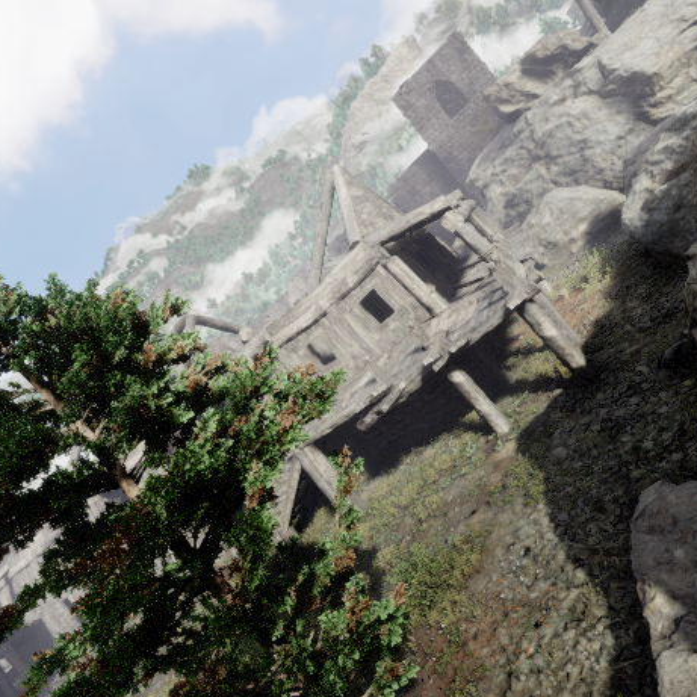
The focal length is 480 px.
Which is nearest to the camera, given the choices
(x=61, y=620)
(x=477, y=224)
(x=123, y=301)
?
(x=123, y=301)

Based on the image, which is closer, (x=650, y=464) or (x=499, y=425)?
(x=650, y=464)

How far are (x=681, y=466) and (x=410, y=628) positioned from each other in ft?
15.9

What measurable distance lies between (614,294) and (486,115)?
84.4 feet

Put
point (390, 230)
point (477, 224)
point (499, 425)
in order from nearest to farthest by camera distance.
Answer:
1. point (499, 425)
2. point (390, 230)
3. point (477, 224)

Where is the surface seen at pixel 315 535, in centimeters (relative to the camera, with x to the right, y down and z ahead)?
(-106, 557, 1453)

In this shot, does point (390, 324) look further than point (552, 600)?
Yes

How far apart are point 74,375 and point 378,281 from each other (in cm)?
1028

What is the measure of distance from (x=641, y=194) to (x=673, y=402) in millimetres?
7009

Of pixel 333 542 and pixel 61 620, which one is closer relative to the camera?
pixel 333 542

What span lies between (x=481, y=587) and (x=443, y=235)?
3484 centimetres

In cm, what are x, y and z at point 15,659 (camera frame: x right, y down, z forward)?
(-1642, 1532, 2272)

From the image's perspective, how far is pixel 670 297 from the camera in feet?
37.6

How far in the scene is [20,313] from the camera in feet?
15.5

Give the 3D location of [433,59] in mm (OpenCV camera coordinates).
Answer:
(5827, -20460, 34453)

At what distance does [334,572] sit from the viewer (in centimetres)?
552

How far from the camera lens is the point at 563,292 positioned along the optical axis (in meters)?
16.0

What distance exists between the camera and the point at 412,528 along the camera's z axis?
10.9 m

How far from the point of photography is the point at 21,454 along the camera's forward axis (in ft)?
12.7

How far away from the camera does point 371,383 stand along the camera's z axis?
12998 millimetres

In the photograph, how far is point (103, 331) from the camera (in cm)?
419

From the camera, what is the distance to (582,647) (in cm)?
614

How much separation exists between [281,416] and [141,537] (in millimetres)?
1643
